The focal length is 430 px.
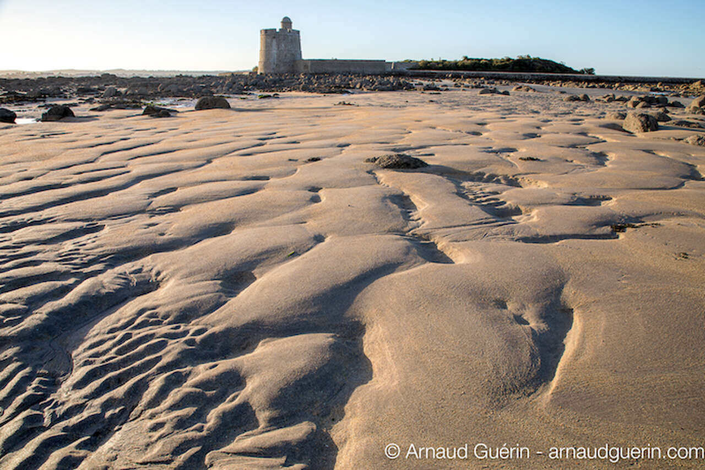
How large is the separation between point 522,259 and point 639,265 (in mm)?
400

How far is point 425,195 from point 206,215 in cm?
108

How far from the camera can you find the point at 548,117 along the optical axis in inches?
210

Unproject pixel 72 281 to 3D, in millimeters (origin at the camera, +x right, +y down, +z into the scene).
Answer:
(-946, 158, 1448)

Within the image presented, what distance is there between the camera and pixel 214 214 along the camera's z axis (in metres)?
1.98

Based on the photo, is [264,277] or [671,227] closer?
[264,277]

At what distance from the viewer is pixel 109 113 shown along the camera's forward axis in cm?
649

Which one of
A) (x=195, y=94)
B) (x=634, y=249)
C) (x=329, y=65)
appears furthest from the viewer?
(x=329, y=65)

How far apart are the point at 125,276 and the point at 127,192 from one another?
3.40ft

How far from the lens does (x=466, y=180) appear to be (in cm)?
256

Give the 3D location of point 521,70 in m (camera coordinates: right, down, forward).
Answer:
(8.67, -8.43, 21.91)

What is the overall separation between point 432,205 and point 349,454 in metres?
1.41

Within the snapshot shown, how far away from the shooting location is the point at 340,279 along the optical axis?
141 centimetres

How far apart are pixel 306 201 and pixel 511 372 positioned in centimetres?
135

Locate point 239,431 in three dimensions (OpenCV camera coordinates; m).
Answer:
(-0.24, 0.42, 0.92)

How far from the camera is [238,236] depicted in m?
1.74

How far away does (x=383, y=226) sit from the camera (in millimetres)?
1822

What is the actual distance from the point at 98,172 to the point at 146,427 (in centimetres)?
233

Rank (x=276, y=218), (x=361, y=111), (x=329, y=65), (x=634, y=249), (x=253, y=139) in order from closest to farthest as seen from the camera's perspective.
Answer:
(x=634, y=249), (x=276, y=218), (x=253, y=139), (x=361, y=111), (x=329, y=65)

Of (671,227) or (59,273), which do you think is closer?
(59,273)

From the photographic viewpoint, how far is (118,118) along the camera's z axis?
19.1ft

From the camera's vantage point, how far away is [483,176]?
2.65m

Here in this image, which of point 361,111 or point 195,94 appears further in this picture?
point 195,94
